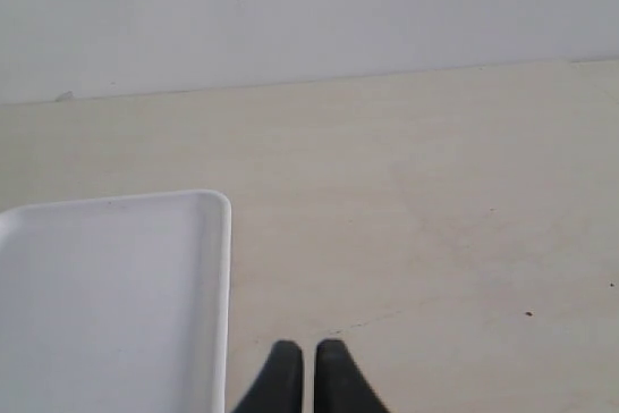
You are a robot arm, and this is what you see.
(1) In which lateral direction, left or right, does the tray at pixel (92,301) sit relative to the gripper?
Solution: left
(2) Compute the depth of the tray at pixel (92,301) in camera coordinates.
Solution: around 37.3 centimeters
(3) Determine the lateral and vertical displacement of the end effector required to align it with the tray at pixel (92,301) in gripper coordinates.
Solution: left: 14.5 centimeters and down: 10.3 centimeters
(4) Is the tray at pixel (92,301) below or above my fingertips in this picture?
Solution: above
